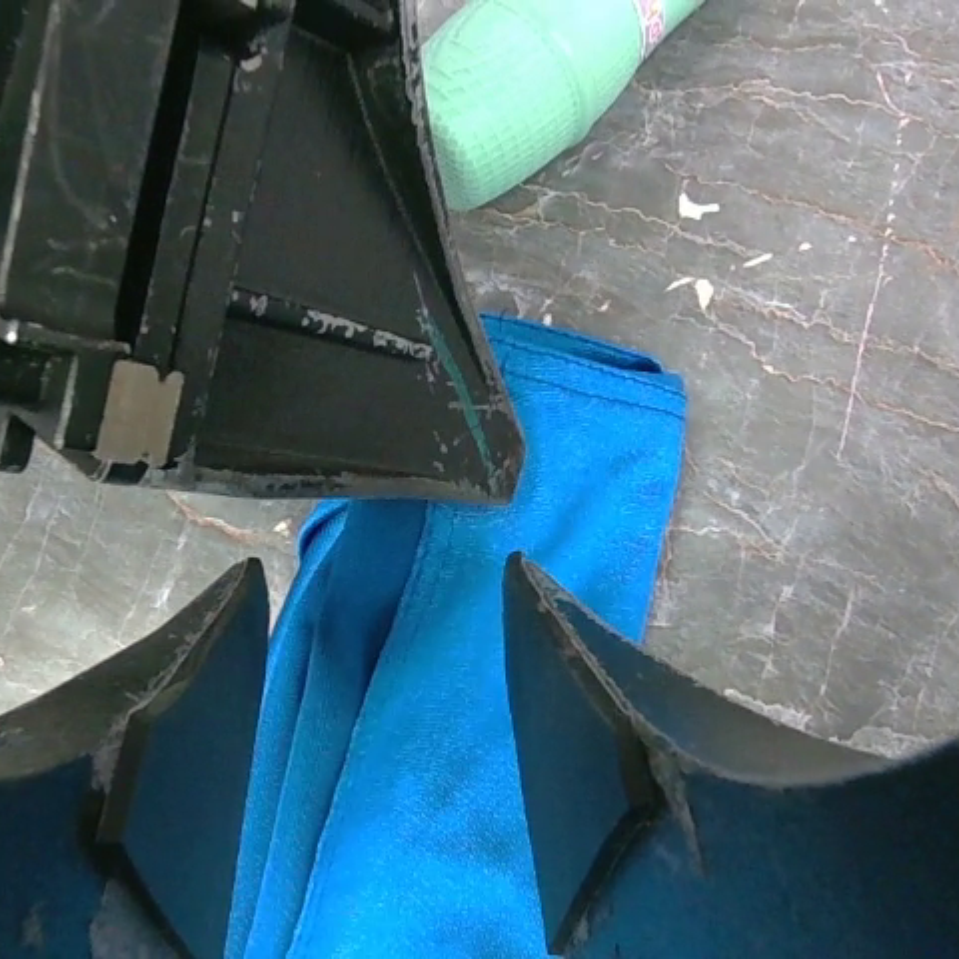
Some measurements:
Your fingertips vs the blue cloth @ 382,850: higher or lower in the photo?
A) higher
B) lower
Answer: A)
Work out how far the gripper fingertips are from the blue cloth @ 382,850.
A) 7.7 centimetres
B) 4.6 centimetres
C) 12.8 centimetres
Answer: A)
